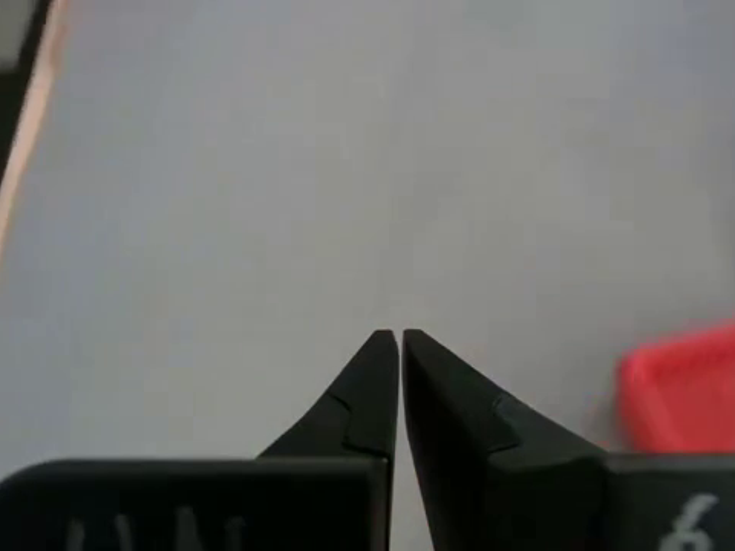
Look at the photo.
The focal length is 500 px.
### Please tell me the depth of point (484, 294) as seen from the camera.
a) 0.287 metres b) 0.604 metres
a

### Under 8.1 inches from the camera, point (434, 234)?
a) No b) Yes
a

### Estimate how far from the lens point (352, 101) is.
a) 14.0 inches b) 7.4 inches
a

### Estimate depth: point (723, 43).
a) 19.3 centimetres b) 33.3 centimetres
b

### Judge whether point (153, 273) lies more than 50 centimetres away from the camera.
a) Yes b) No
b

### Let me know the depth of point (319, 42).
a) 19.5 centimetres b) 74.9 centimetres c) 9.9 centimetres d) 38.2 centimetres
d

